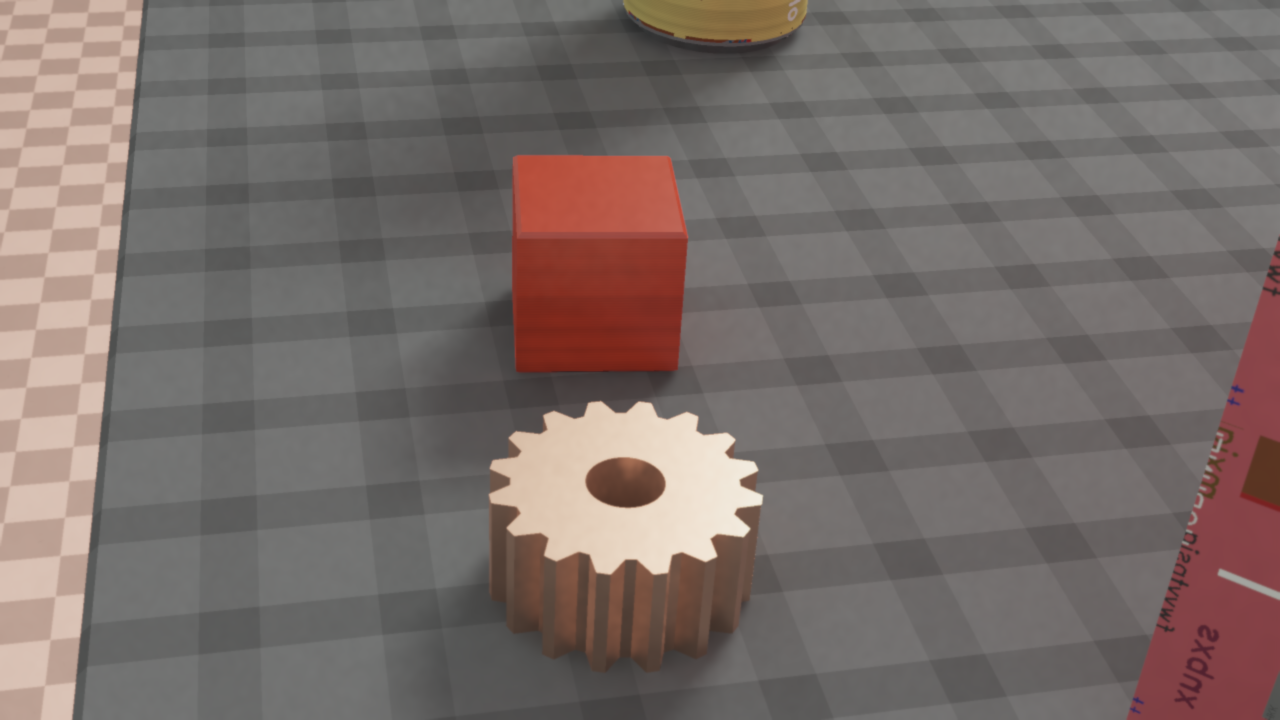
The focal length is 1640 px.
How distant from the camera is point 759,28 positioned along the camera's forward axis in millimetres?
454

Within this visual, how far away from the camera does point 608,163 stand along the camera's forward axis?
334 mm

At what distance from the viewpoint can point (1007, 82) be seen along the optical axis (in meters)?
0.454

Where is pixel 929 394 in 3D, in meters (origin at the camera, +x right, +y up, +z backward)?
(0.058, -0.007, -0.330)

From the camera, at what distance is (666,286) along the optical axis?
319 mm

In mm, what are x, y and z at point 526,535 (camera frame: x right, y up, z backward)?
(-18, -27, -256)

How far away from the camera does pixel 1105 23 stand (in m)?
0.492

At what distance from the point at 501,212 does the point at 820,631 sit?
0.148m

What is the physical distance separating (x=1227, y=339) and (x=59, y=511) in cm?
128.7

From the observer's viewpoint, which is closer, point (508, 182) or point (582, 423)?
point (582, 423)

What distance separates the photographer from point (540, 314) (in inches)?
12.59

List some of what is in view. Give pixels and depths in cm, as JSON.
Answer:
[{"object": "cube", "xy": [597, 264], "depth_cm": 31.4}]

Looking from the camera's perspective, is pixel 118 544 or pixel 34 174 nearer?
pixel 118 544

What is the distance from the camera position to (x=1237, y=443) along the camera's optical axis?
0.708ft

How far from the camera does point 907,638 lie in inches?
10.70

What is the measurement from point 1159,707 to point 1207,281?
0.155m

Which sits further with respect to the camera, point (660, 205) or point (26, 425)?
point (26, 425)

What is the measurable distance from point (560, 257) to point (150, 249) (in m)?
0.104
